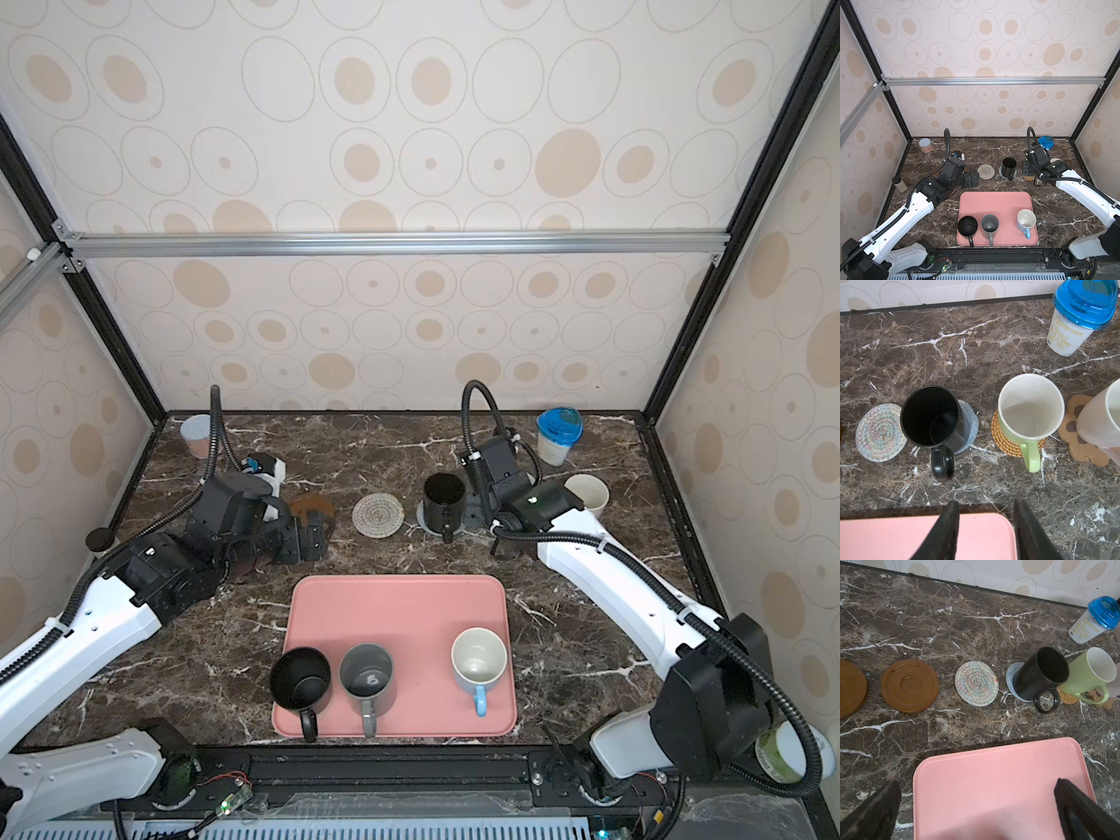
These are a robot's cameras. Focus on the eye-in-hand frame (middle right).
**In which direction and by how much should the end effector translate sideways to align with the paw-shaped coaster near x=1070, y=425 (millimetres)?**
right 156 millimeters

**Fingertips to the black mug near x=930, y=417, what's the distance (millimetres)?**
221 millimeters

